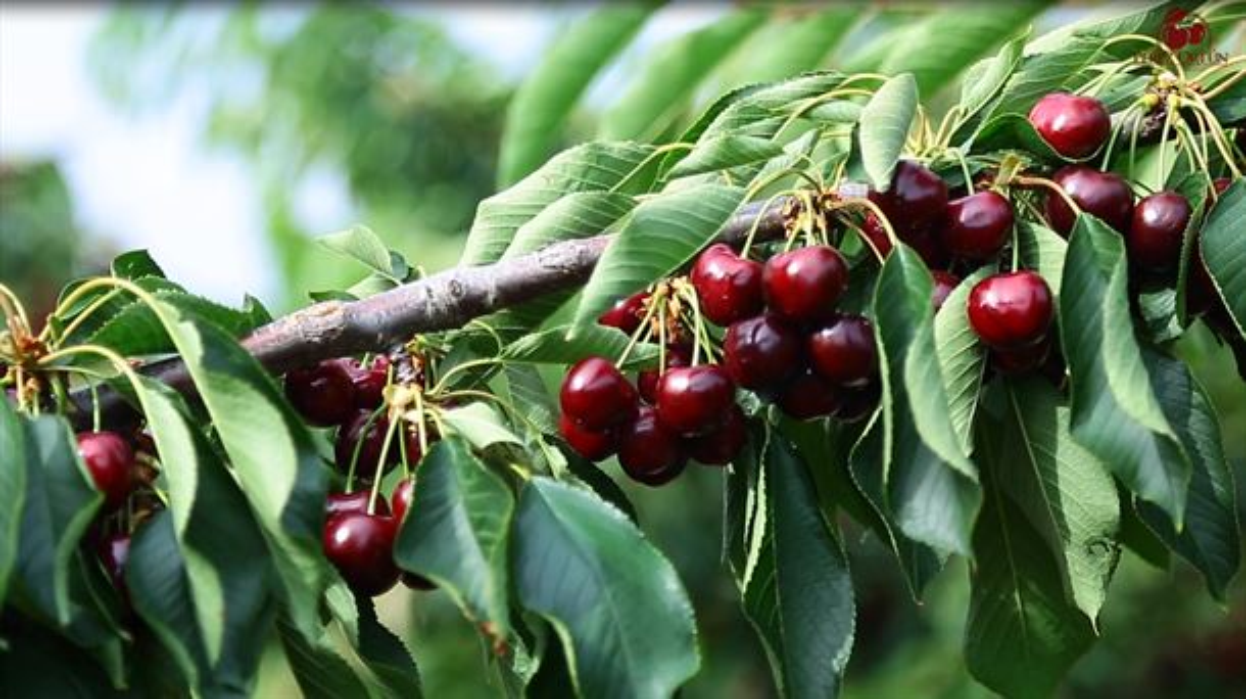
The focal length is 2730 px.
The cluster of cherries at pixel column 360, row 464 — depth?
a: 0.395 m
b: 0.870 m
c: 0.586 m
d: 1.290 m
Answer: b
how long is the cluster of cherries at pixel column 360, row 464 actually, not in the image
a: 0.042 m
b: 0.075 m
Answer: b
How wide does the cherry at pixel column 805, row 283 measure?
a: 0.012 m
b: 0.053 m
c: 0.113 m
d: 0.025 m
Answer: d
Depth estimate for the cherry at pixel column 805, row 283, please.
a: 0.428 m
b: 0.815 m
Answer: b
